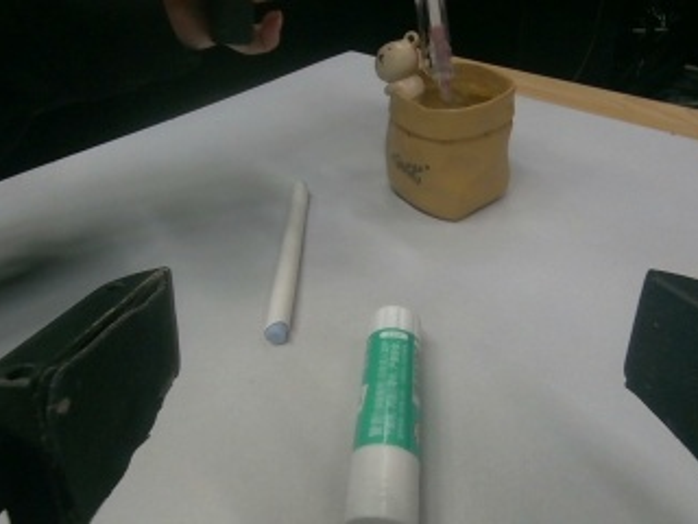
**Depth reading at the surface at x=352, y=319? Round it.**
10 in

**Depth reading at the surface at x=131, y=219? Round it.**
14 in

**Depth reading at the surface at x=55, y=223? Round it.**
15 in

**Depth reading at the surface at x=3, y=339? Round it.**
11 in

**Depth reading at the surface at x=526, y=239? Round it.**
11 in

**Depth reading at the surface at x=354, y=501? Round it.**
6 in

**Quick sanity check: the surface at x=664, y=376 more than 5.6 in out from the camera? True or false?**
false

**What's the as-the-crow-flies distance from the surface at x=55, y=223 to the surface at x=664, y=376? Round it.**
16 in

